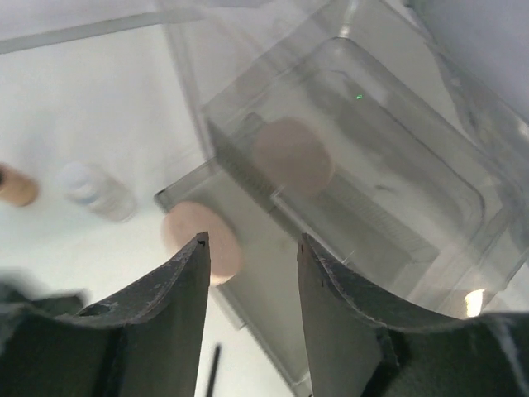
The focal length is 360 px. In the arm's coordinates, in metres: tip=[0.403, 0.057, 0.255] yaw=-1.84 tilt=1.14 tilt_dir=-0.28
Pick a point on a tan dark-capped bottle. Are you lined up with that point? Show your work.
Tan dark-capped bottle: pixel (2, 183)
Spot straight below the gripper: (248, 269)
Offset right in the picture ≈ -0.250 m
Offset up in the picture ≈ 0.082 m
Picture right, in the arm's axes = (cos(yaw), sin(yaw)) = (cos(-1.84), sin(-1.84)) = (-0.266, -0.964)
Picture up, in the arm's axes = (-sin(yaw), cos(yaw)) = (0.964, -0.266)
Move = offset right × picture right + offset up × picture up = -0.250 × (-0.266, -0.964) + 0.082 × (0.964, -0.266) = (0.146, 0.219) m
New position = tip + move = (0.403, 0.057) + (0.146, 0.219) = (0.549, 0.276) m
Length of the move = √(0.146² + 0.219²) = 0.263 m
Lined up (within 0.02 m)? 0.263 ≥ 0.02, so no
